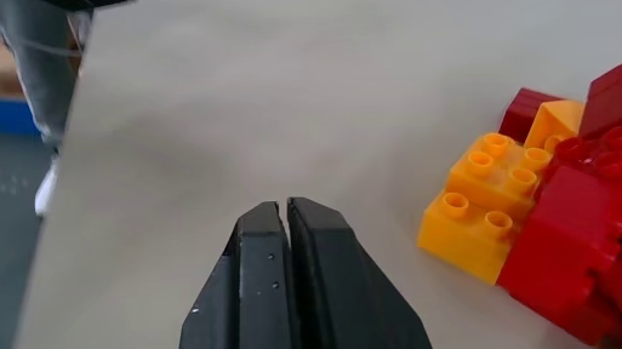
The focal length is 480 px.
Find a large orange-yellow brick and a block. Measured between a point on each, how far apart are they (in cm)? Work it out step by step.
Large orange-yellow brick: at (498, 173), depth: about 18.3 cm
Block: at (471, 236), depth: about 17.1 cm
Offset across the image: about 2.8 cm
Depth offset = 18.3 - 17.1 = 1.2 cm
Total distance = sqrt(offset across the image^2 + depth offset^2) = sqrt(2.8^2 + 1.2^2) = 3.0 cm
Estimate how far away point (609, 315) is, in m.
0.148
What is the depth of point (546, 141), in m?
0.205
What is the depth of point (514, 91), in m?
0.271
